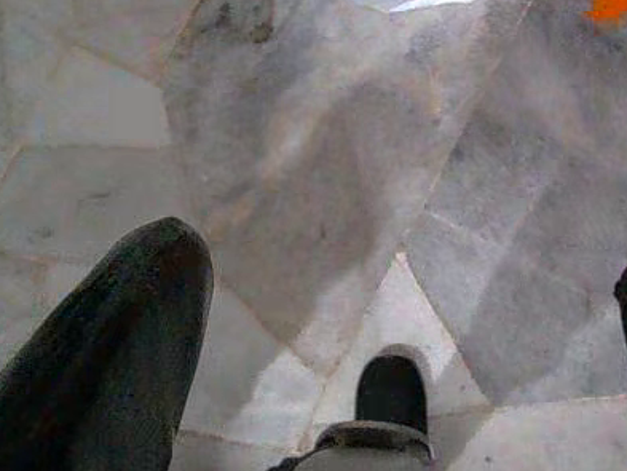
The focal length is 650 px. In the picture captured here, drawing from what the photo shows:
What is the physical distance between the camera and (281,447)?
25.23 inches

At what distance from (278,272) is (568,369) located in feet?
0.99

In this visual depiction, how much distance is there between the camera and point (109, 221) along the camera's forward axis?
2.269 feet

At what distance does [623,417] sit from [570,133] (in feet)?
0.92

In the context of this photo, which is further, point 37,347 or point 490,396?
point 490,396

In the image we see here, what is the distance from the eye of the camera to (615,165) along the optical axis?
2.000 feet

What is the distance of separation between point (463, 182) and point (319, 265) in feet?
0.54

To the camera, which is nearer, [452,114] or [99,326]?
[99,326]

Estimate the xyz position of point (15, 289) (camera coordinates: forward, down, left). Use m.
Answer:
(0.701, 0.058, 0.312)

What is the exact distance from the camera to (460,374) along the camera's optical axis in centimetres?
62.1

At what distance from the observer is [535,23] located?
2.066 ft

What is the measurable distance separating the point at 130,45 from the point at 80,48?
0.06 metres

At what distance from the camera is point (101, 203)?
0.69 m

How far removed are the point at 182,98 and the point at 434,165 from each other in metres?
0.27

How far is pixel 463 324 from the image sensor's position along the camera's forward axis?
0.62 m

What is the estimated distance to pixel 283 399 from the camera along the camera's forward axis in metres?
0.65

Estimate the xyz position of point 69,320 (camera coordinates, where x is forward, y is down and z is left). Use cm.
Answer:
(7.3, 0.9, 2.7)

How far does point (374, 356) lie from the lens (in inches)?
25.01

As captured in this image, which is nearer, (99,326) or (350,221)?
(99,326)

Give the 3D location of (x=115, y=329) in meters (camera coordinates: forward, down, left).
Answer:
(0.072, 0.010, 0.021)

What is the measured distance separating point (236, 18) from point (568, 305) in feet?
1.46
